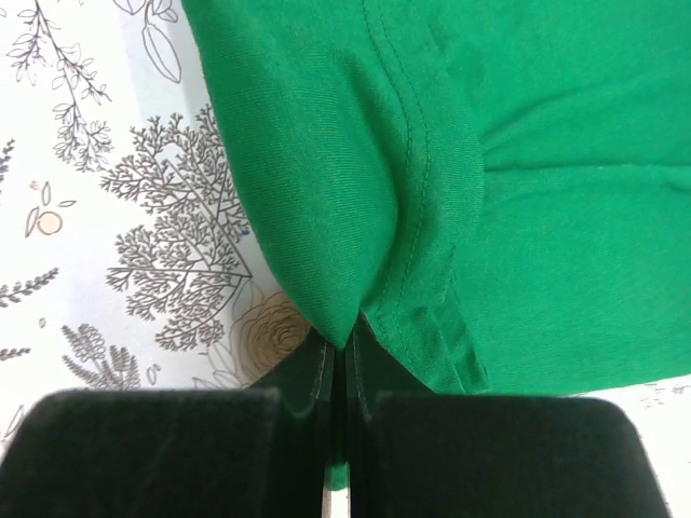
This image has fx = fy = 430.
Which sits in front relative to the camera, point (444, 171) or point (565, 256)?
Point (444, 171)
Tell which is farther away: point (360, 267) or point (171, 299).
Point (171, 299)
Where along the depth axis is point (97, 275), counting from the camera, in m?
0.143 m
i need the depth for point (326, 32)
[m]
0.129 m
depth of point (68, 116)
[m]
0.137 m
